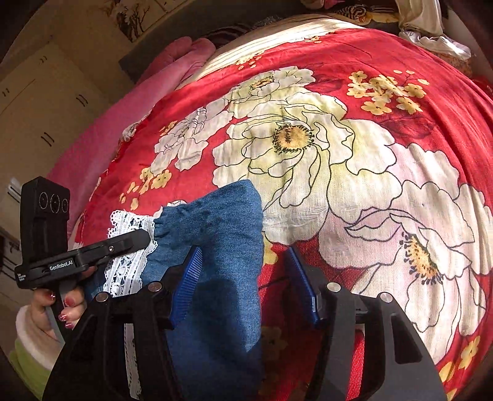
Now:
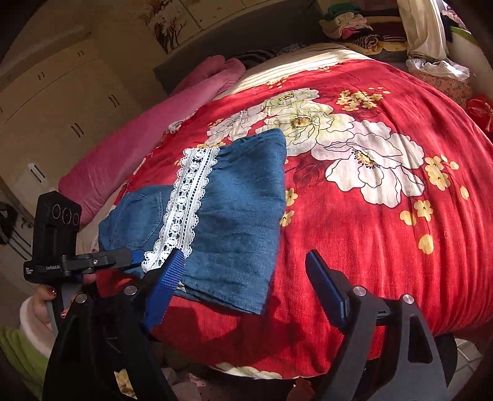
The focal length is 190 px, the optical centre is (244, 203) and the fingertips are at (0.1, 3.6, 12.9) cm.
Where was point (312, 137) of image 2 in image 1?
[318, 187]
